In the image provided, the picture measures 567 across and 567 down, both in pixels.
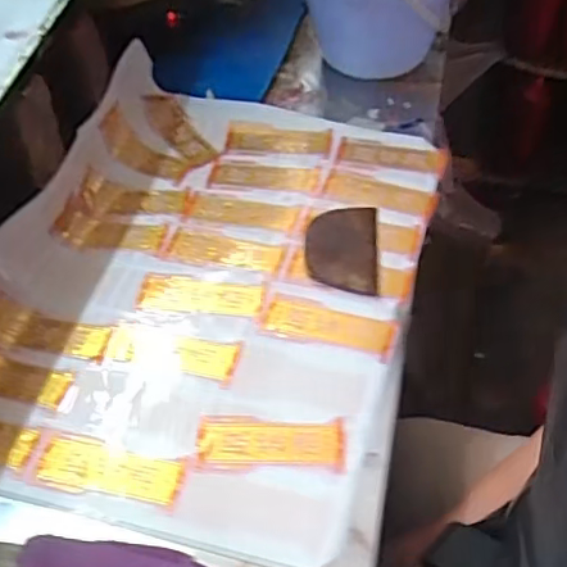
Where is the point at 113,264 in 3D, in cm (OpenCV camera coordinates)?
(-12.8, -1.2, 55.6)

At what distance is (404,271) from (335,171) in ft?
0.41

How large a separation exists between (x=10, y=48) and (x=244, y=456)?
31.4 centimetres

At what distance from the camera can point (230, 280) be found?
54.0 cm

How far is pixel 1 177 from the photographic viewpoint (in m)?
0.52

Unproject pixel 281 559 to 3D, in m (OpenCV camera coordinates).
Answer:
(-0.001, 0.161, 0.401)

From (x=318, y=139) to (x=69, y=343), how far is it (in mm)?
284

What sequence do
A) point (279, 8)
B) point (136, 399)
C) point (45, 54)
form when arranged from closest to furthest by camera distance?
point (136, 399) → point (45, 54) → point (279, 8)

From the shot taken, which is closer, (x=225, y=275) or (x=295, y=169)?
(x=225, y=275)

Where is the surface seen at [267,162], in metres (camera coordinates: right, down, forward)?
(-0.013, -0.102, 0.638)

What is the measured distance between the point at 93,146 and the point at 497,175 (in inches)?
38.31

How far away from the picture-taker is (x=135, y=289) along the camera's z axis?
0.55 m

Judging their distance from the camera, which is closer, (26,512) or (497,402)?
(26,512)

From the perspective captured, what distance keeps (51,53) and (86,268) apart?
0.15 metres

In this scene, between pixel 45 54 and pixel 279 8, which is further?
pixel 279 8

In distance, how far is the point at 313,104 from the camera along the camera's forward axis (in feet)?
2.25

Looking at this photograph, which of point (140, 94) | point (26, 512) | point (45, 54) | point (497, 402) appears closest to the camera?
point (26, 512)

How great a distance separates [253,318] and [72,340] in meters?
0.13

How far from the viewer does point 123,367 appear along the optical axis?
1.615 feet

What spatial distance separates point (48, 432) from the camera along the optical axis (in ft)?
1.52

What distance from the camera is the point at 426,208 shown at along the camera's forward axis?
0.60 metres

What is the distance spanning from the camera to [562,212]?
4.543 ft

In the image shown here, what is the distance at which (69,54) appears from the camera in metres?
0.56
